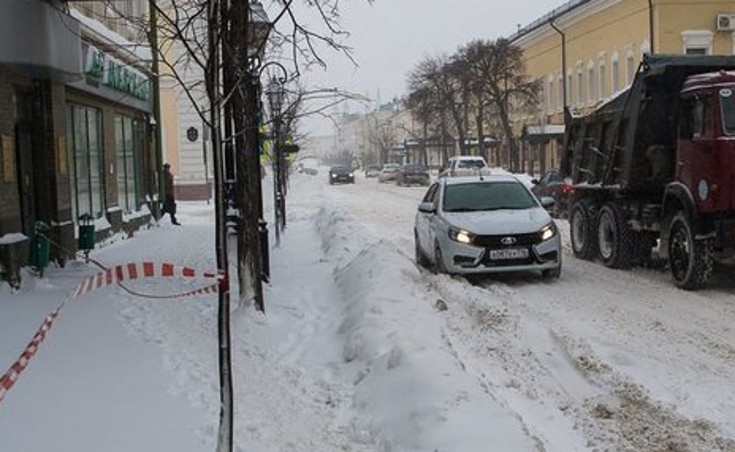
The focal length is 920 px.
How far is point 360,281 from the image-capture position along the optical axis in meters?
10.9

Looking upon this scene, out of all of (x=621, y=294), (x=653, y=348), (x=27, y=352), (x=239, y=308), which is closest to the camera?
(x=27, y=352)

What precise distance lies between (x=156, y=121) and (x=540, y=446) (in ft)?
70.2

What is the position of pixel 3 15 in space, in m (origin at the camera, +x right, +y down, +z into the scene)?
(-4.45, -2.58, 11.56)

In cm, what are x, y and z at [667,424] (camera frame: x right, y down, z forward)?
(187, 123, 559)

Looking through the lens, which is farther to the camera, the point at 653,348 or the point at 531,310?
the point at 531,310

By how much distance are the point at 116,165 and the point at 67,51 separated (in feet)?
23.8

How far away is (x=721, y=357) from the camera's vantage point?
7.36 metres

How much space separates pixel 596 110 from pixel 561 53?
43.5m

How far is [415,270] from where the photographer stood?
40.1 ft

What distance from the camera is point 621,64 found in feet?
153

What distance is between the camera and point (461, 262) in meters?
12.4

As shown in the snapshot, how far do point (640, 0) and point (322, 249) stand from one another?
3233cm

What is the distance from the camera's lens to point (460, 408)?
17.3 ft

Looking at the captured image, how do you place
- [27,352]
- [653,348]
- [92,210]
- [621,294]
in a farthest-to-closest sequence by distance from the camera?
[92,210]
[621,294]
[653,348]
[27,352]

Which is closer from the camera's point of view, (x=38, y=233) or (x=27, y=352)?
(x=27, y=352)

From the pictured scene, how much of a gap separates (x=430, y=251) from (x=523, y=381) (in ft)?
22.8

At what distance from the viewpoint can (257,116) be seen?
10268 millimetres

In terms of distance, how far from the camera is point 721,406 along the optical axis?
5.90 meters

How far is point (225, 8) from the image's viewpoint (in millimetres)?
6770

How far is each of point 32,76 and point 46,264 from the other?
276cm

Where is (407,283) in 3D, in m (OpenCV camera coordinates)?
(0.47, 0.66, 10.59)
